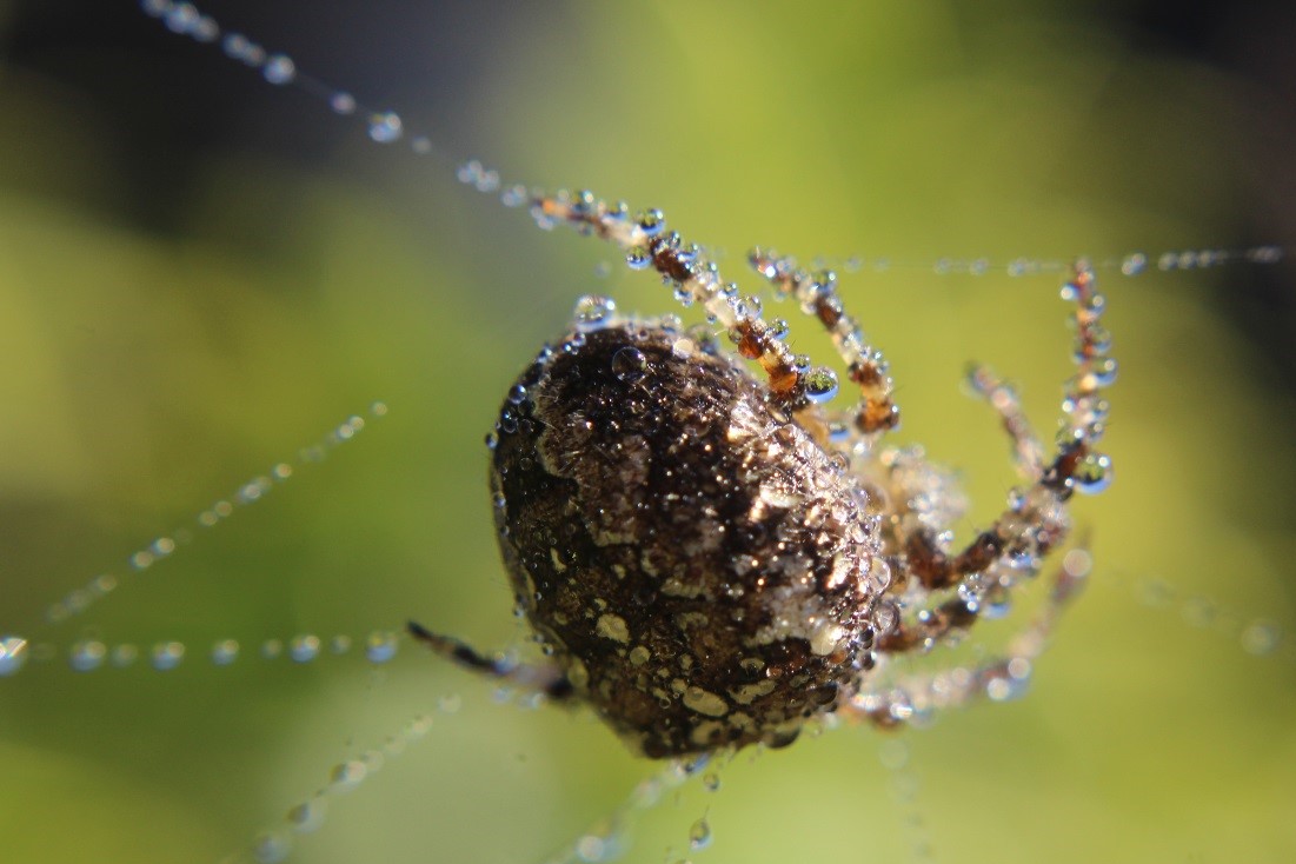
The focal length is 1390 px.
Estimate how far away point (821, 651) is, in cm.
3.3
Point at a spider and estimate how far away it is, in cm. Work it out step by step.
Location: (755, 514)
Endpoints: (492, 485), (1083, 550)
Size in pixels = sqrt((1083 - 492)**2 + (550 - 485)**2) = 595 px
Real size ~ 1.4 cm
Depth = focal length * real size / size in pixels = 1390 * 1.4 / 595 = 3.3 cm
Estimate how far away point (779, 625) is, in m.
0.032
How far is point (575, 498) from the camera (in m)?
0.031
